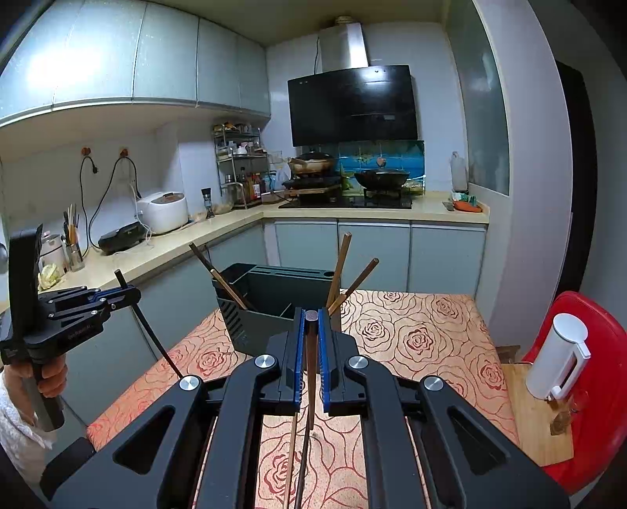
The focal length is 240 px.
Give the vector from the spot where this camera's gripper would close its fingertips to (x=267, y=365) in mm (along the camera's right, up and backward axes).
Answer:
(-15, 2, 58)

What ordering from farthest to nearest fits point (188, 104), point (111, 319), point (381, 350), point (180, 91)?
point (188, 104), point (180, 91), point (111, 319), point (381, 350)

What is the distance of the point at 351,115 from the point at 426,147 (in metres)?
0.536

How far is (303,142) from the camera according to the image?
1541mm

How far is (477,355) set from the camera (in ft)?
1.140

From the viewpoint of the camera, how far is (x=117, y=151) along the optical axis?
987 mm

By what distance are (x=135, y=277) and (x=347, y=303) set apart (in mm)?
690

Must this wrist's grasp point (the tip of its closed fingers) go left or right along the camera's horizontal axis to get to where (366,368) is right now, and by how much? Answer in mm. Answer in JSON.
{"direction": "right", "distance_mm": 17}

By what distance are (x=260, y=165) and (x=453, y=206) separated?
1379 millimetres

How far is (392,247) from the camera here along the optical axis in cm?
113.7

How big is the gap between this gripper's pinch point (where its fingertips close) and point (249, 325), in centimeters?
30.0

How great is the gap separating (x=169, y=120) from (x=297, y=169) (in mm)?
873

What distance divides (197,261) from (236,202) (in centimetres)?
68.8

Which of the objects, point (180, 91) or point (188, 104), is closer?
point (180, 91)

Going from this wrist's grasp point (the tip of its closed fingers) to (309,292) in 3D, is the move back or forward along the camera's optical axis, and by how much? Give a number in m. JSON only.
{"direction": "forward", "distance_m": 0.244}

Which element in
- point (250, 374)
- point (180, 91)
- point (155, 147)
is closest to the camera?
point (250, 374)

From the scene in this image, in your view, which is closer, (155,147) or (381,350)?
(381,350)

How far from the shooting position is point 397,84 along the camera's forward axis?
1.158 meters

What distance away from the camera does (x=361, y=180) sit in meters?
1.275

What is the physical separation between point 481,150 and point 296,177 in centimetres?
110.7

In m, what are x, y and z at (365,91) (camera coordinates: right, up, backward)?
(0.342, 1.054, -1.250)

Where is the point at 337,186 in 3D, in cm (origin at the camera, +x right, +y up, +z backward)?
(16.2, 44.1, -147.0)

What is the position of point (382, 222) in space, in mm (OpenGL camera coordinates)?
(339, 165, -1115)

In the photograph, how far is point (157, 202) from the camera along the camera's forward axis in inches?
40.63

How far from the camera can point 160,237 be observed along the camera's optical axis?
1.036 m

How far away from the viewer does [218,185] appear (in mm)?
1501

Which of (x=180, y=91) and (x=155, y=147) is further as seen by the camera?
(x=155, y=147)
